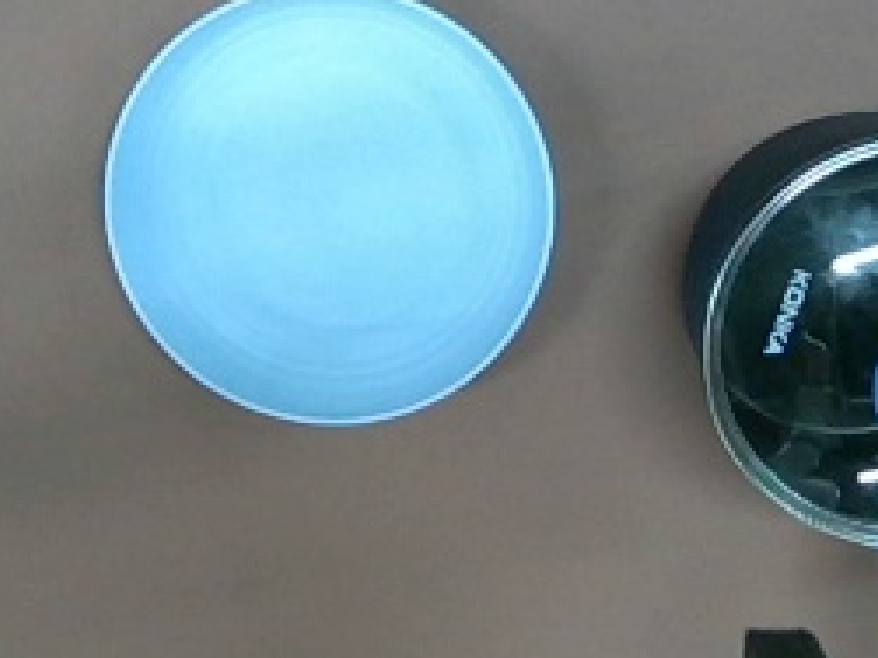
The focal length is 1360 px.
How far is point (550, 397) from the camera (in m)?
0.64
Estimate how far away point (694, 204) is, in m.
0.62
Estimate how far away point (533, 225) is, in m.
0.61
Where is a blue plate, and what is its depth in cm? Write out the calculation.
Location: (330, 162)
Endpoints: (106, 203), (550, 203)
Apparent size = 550 - 106 = 444 px
Actual size ≈ 19.7 cm
Depth = focal length * actual size / apparent size = 1360 * 19.7 / 444 = 60.3 cm
